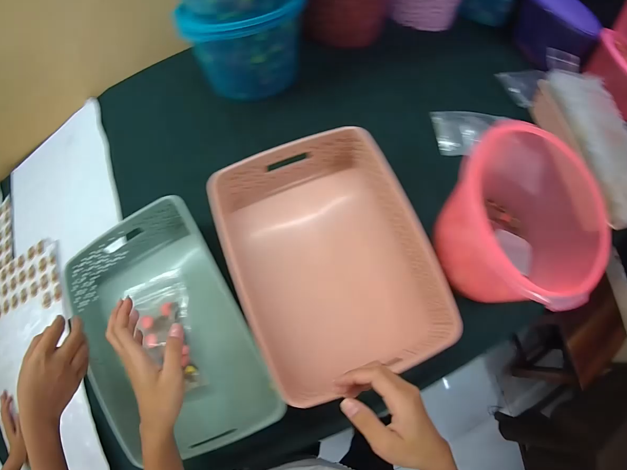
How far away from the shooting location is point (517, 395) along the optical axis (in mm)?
1017

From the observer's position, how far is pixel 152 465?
22.7 centimetres

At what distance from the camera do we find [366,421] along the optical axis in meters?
0.225

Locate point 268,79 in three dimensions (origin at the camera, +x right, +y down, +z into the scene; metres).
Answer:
(-0.076, -0.268, 0.507)

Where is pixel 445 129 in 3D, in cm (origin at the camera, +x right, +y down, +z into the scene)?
(22.9, -18.5, 50.9)

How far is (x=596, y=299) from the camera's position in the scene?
2.253 feet

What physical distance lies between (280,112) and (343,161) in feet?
0.642

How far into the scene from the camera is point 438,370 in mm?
392

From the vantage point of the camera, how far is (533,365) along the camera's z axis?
1.020 meters

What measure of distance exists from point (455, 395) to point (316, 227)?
1098mm

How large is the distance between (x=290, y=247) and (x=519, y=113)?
586 millimetres

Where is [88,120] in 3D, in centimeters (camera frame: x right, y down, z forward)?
(-49.8, -26.3, 56.1)

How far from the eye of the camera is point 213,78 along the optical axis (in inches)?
19.91

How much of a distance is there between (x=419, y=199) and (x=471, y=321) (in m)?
0.311

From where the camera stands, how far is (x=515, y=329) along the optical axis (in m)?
1.057

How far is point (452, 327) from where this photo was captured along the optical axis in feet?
1.131
